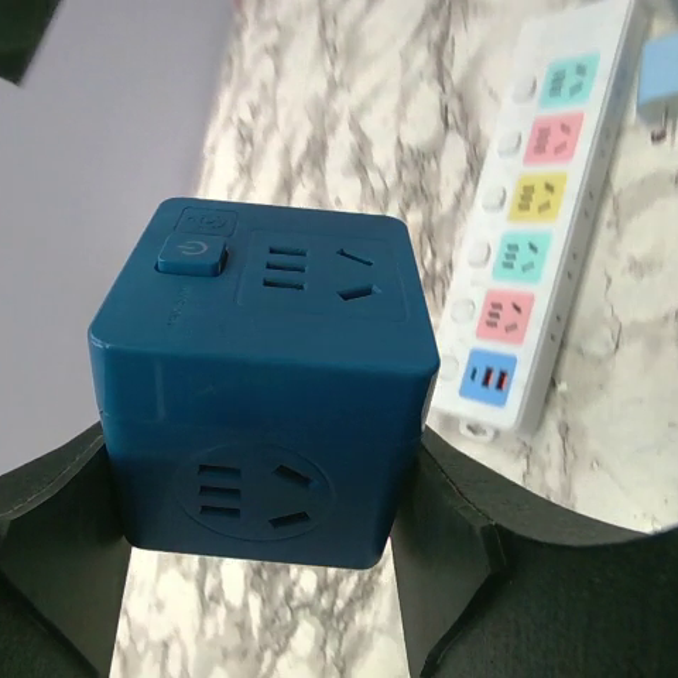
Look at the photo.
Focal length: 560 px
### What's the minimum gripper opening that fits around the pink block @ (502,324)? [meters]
0.031 m

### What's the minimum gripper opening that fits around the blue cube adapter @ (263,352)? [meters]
0.056 m

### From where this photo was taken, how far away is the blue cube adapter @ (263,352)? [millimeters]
89 mm

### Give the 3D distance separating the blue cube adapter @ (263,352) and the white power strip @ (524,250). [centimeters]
33.0 cm

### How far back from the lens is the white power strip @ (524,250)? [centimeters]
36.9 cm

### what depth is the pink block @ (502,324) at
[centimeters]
36.8 cm

